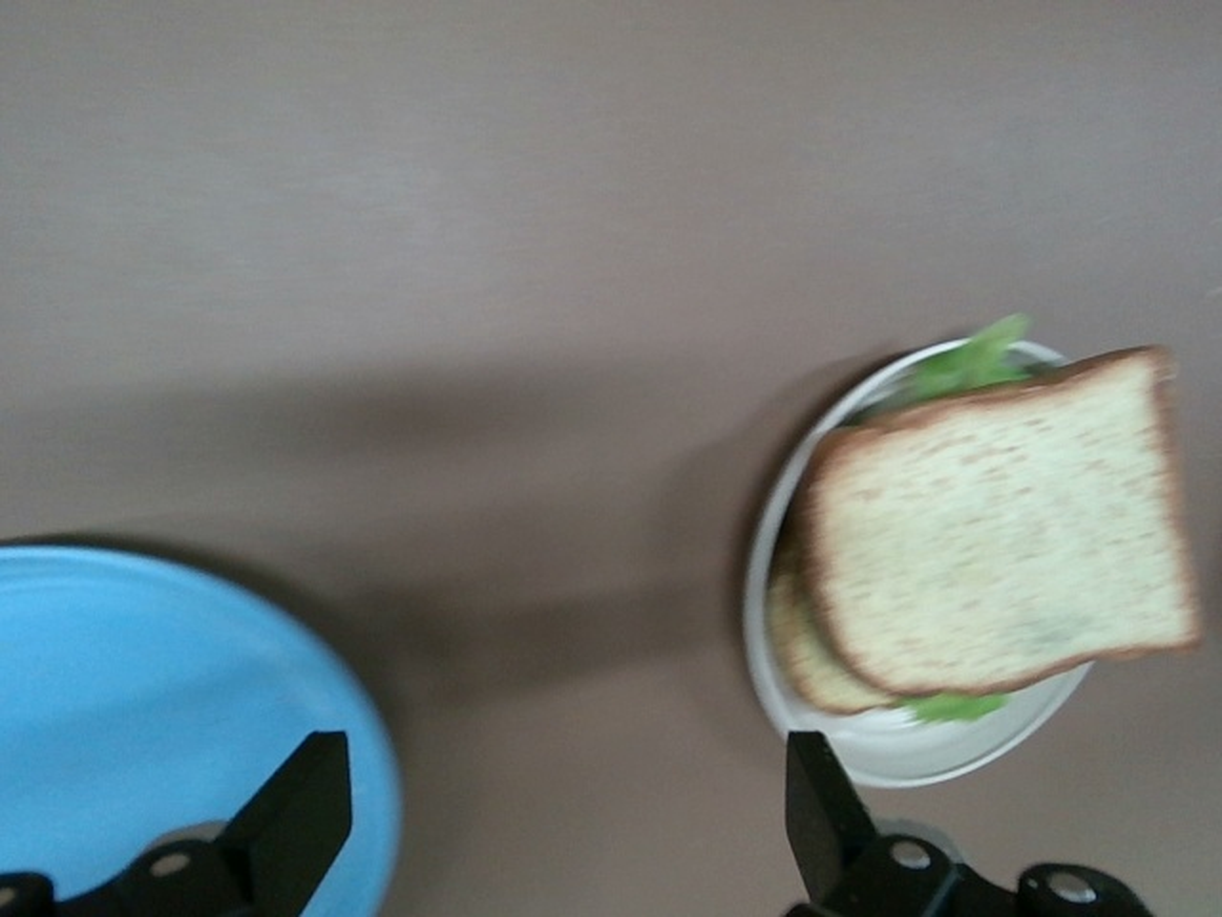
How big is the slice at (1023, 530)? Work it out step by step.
Physical size ≈ 13.8 cm
Endpoints: (806, 584), (1179, 493)
Size in the image = √((1179 - 806)² + (584 - 493)²) = 384 px
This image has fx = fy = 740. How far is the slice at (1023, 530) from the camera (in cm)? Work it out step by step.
Distance from the camera = focal length · physical size / size in the image = 740 · 13.8 / 384 = 26.6 cm
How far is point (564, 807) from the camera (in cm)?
30.5
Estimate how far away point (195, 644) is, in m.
0.238
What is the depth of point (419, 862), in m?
0.288
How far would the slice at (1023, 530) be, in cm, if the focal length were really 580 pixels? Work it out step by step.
Distance from the camera = focal length · physical size / size in the image = 580 · 13.8 / 384 = 20.8 cm
